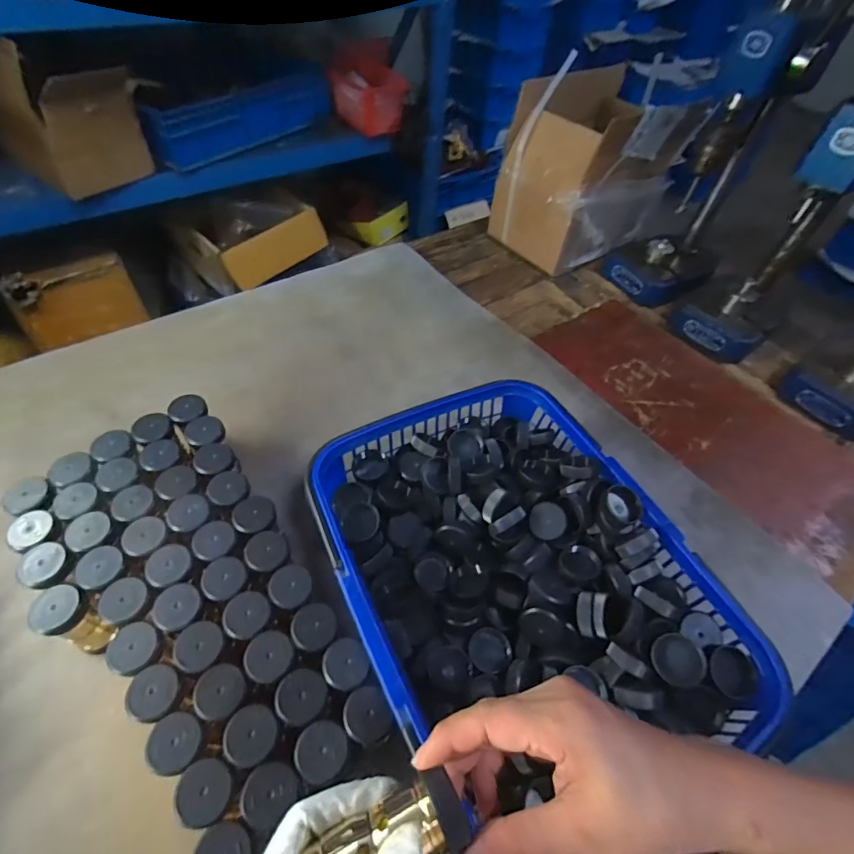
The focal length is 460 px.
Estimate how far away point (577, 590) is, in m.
0.350
